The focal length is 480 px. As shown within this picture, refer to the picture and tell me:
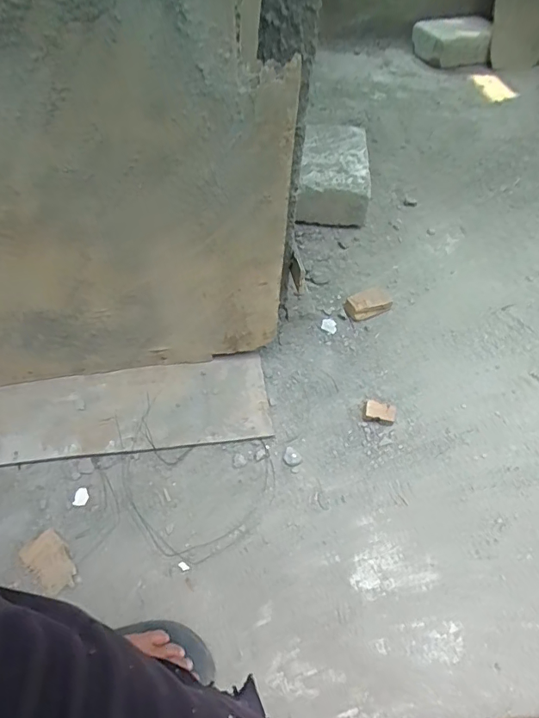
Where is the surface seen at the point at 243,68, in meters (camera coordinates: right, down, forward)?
(-0.028, -0.314, 0.518)

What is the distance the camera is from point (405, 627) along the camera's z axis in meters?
0.64

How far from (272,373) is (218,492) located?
24.1 centimetres

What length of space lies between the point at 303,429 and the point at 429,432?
0.22 metres

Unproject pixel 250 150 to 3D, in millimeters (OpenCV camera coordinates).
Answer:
(-24, -254, 583)

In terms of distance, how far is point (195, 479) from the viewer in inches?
29.85

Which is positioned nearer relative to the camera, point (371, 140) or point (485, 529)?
point (485, 529)

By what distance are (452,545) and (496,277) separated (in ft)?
2.08

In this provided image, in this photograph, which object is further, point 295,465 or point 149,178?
point 295,465

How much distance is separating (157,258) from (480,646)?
683 millimetres

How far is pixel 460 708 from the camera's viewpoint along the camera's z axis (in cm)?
59.1

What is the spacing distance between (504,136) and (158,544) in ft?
4.95

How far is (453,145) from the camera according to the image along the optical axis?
1.45 m

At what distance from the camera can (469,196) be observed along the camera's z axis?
1272 millimetres

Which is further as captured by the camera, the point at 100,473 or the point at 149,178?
the point at 100,473

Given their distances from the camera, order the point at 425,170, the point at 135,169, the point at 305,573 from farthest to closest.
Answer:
the point at 425,170 → the point at 305,573 → the point at 135,169

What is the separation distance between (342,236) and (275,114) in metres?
0.61

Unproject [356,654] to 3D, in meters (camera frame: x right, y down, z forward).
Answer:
(0.113, 0.385, 0.623)

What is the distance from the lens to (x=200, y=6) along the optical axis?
1.574 ft

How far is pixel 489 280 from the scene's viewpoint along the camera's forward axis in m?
1.07

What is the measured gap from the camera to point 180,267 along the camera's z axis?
0.69 m

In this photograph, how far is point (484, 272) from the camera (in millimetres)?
1087

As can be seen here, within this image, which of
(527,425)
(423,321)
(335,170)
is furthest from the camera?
(335,170)
